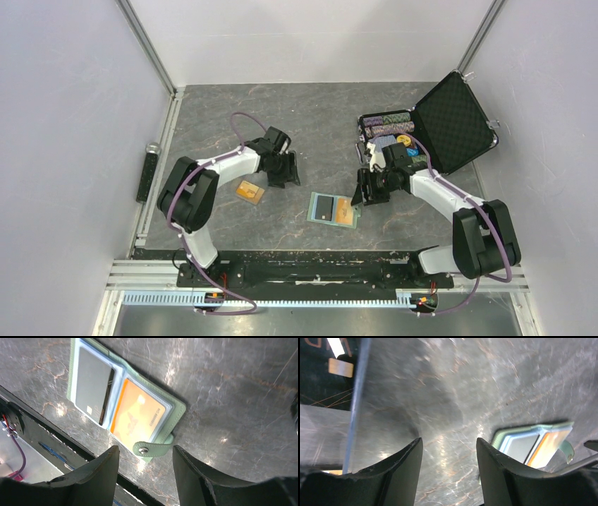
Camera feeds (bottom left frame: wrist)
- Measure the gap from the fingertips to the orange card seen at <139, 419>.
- 0.045 m
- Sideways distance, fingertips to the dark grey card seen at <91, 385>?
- left by 0.066 m
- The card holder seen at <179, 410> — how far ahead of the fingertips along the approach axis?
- 0.033 m
